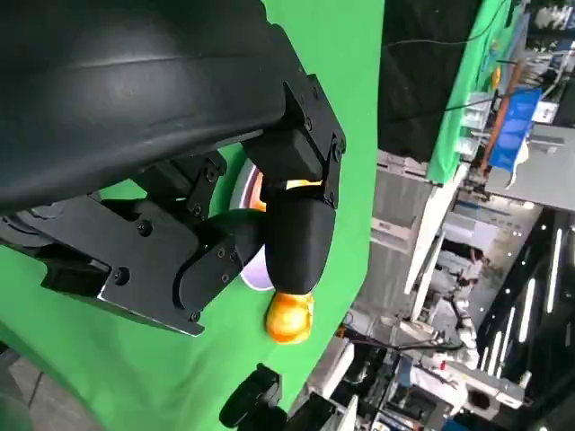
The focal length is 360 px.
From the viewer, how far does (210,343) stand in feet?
1.25

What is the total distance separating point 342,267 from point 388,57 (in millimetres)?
639

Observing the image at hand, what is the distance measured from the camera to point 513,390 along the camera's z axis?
2354mm

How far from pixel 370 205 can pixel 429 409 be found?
9.618 ft

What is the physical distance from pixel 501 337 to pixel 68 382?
6.50 meters

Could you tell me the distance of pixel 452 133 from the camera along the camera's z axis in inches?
41.01

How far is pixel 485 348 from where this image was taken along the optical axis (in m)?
5.54

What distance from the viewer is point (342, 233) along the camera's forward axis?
2.160 feet

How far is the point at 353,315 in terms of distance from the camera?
2.86m

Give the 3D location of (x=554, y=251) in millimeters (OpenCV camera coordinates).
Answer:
(3969, 532, 5293)

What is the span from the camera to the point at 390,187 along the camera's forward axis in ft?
4.62

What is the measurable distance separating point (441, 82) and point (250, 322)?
2.822ft

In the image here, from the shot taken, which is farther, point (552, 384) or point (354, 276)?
point (552, 384)

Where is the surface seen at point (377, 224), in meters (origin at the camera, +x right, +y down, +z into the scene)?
(0.379, 0.036, 1.579)

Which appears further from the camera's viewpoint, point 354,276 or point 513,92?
point 513,92

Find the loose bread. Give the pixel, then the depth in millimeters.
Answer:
[289,316], 477 millimeters

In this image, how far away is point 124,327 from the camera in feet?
0.88

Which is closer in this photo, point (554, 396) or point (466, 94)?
point (466, 94)
